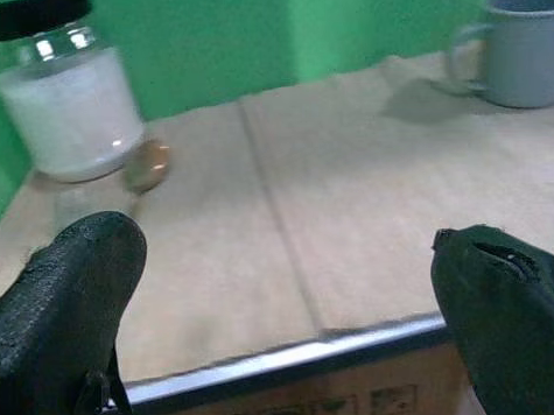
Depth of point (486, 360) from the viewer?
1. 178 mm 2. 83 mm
2.
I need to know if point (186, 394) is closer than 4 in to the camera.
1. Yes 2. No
2.
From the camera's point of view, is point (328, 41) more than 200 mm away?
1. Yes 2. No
1.
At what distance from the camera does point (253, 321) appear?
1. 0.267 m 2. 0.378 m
1.
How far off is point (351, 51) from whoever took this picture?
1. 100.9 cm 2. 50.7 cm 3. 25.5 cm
2.
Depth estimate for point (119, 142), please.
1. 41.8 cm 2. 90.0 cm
1.
